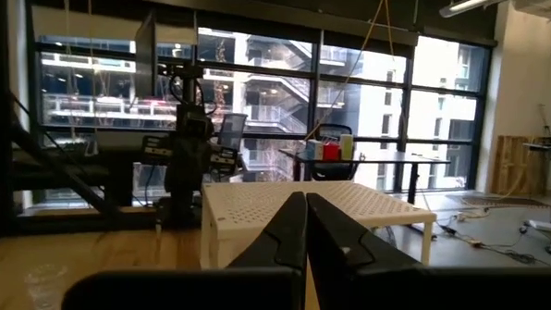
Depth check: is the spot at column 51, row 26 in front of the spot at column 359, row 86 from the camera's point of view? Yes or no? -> Yes
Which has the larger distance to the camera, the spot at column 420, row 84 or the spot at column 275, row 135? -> The spot at column 420, row 84
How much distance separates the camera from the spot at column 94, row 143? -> Approximately 1.16m
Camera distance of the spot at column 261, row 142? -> Approximately 3.75m
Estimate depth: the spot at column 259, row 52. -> Approximately 3.64m
